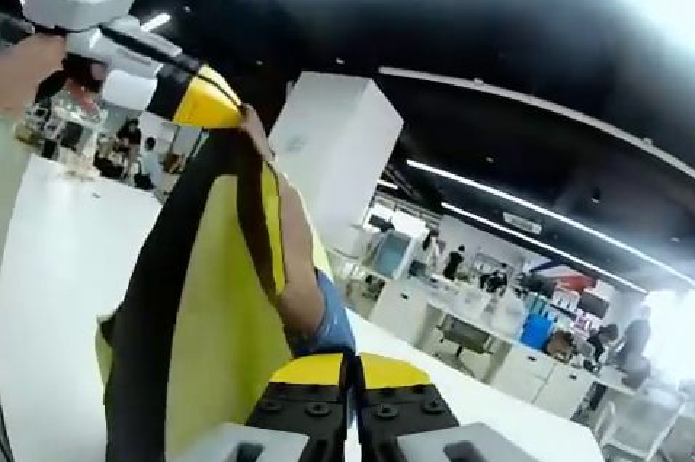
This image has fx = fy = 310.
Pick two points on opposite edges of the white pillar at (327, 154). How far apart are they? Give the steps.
Real span ~ 143.5 cm
Edge pixels: (271, 131), (380, 176)
Span in the image = sqrt((380 - 271)**2 + (176 - 131)**2) = 118 px
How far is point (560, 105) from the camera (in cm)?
210.1
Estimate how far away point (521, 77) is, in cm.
231.0
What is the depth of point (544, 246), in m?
5.299
